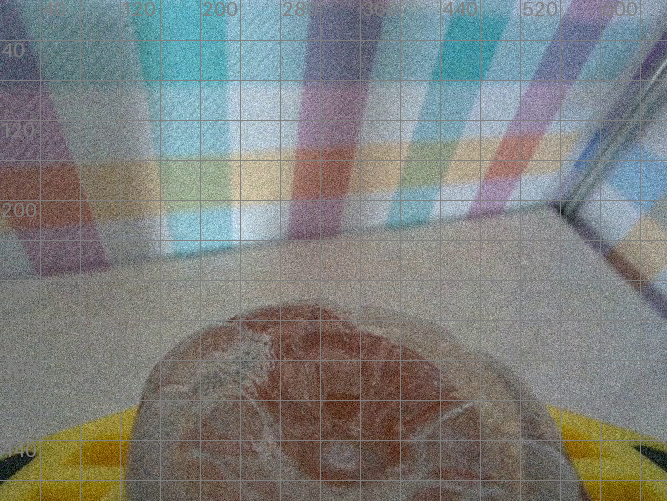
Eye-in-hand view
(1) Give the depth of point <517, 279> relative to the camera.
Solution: The depth is 67.2 centimetres.
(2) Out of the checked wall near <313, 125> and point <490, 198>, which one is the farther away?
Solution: point <490, 198>
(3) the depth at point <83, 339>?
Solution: Roughly 49.0 centimetres.
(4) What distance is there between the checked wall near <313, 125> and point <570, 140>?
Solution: That's roughly 49.6 centimetres.
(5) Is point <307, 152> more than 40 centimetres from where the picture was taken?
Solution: Yep.
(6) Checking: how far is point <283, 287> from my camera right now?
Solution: Approximately 59.0 centimetres.
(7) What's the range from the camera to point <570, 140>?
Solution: The depth is 72.6 centimetres.
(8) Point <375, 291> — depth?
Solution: Roughly 61.0 centimetres from the viewpoint.
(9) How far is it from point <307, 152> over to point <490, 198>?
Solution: That's roughly 39.4 centimetres.
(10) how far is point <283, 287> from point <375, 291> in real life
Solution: It comes to 13.6 centimetres.
